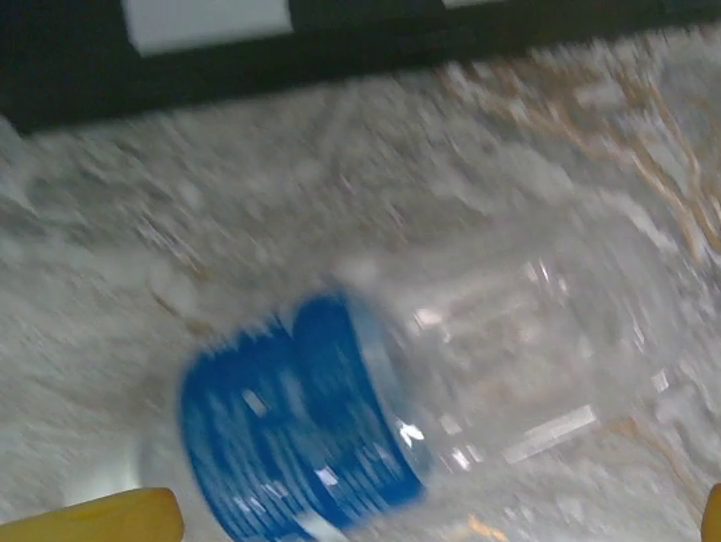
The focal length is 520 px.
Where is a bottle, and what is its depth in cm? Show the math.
Location: (462, 353)
Edges: (336, 265), (432, 477)
Apparent size = √((432 - 336)² + (477 - 265)²) = 233 px
Actual size ≈ 8.0 cm
Depth = focal length × actual size / apparent size = 520 × 8.0 / 233 = 17.9 cm
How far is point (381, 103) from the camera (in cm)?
17.4
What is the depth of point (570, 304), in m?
0.180
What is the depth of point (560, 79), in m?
0.175
